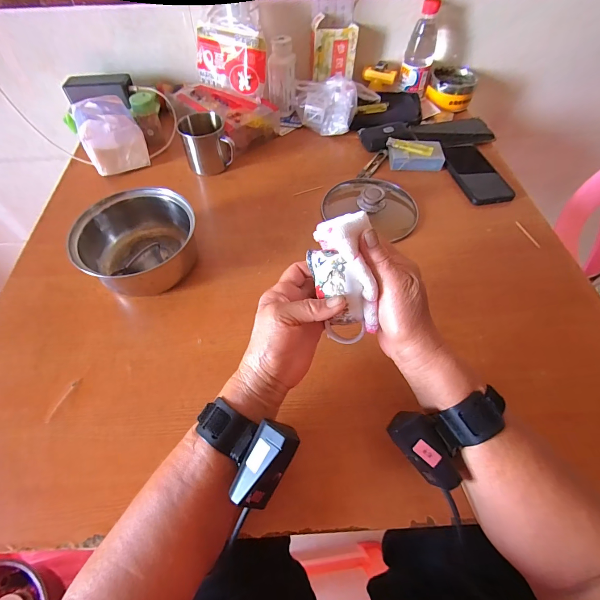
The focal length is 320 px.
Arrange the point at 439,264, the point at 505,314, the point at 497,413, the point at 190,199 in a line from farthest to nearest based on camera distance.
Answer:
1. the point at 190,199
2. the point at 439,264
3. the point at 505,314
4. the point at 497,413

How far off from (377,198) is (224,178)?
0.943 feet

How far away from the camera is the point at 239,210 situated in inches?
22.10

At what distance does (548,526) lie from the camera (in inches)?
10.21

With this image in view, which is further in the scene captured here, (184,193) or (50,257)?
(184,193)

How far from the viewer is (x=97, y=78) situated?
2.292ft

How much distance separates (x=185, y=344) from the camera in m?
0.413

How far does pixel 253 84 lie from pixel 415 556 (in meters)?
0.815

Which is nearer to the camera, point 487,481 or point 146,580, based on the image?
point 146,580

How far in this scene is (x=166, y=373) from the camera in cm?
38.9

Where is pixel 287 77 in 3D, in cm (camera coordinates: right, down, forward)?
(-2.8, -45.5, 67.7)

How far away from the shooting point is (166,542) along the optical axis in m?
0.242

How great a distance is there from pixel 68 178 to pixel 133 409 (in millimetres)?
492

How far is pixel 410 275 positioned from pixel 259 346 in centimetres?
15.4

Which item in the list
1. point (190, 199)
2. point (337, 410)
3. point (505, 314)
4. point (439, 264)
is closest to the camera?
point (337, 410)

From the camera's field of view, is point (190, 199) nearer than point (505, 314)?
No

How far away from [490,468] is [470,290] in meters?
0.267

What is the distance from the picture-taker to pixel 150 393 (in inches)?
14.75

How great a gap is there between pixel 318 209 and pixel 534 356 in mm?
373

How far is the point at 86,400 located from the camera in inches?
14.44

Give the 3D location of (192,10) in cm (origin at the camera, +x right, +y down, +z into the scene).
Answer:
(-21.1, -56.1, 63.8)

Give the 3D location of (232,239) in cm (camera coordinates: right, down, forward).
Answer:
(-11.1, -9.7, 52.4)

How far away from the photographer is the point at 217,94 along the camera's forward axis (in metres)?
0.663
